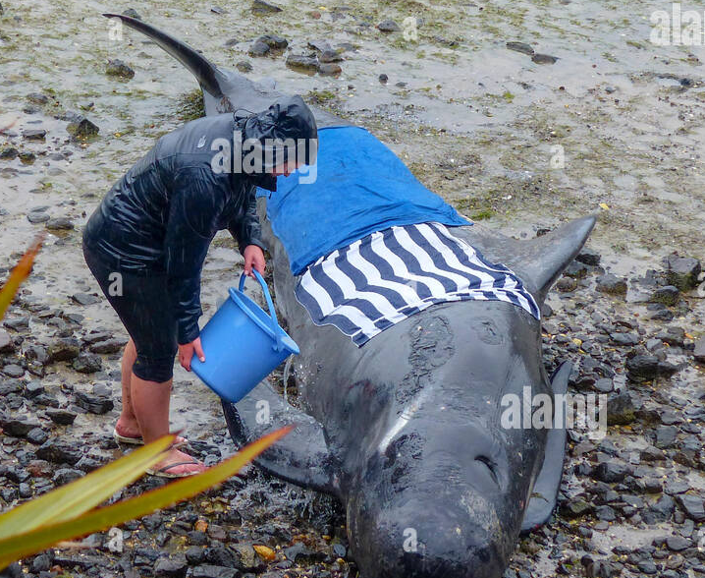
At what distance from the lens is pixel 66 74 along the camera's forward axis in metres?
8.43

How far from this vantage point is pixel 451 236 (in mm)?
5594

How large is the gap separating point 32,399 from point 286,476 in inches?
56.8

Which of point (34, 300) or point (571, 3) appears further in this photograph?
point (571, 3)

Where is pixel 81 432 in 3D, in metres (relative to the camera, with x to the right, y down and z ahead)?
(-1.24, 0.66, 5.35)

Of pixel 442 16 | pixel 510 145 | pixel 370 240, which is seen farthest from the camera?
pixel 442 16

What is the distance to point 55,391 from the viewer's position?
5561 mm

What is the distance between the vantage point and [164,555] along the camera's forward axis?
4.67m

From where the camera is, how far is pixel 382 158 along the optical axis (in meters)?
6.02

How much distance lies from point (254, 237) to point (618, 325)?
2306 millimetres

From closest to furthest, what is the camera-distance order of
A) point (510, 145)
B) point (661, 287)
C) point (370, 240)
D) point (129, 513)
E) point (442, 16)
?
point (129, 513)
point (370, 240)
point (661, 287)
point (510, 145)
point (442, 16)

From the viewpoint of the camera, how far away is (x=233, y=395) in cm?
482

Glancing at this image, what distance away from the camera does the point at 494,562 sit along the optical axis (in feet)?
13.8

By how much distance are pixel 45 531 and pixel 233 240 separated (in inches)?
241

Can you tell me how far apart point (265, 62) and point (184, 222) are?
4.39 metres

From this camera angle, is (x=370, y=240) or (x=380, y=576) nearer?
(x=380, y=576)

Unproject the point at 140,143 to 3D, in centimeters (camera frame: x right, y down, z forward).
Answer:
(-140, -96, 764)

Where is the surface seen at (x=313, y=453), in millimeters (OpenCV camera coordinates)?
(-160, 666, 4816)

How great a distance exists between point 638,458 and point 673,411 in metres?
0.42

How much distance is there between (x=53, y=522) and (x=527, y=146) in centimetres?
728

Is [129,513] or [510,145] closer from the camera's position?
[129,513]

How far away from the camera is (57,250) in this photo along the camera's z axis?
21.7 feet

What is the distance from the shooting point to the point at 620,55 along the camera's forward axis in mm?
9476
